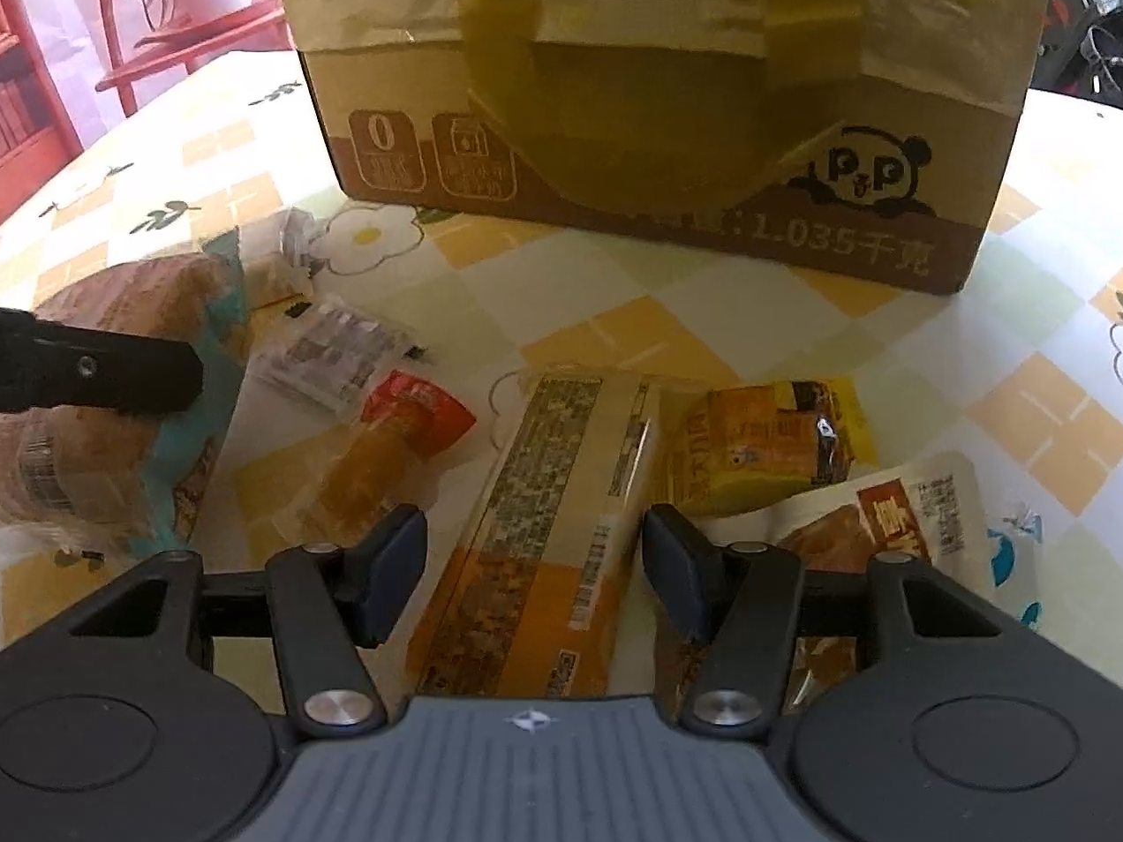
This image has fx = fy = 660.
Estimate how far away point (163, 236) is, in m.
0.330
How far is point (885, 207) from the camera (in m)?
0.211
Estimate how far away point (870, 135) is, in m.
0.195
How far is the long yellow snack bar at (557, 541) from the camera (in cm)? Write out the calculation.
True size ≈ 3.8 cm
Opposite edges: (474, 522), (631, 558)
Size in pixels = √((631 - 474)² + (558 - 522)²) = 161 px
Depth = focal length × true size / size in pixels = 660 × 3.8 / 161 = 15.6 cm
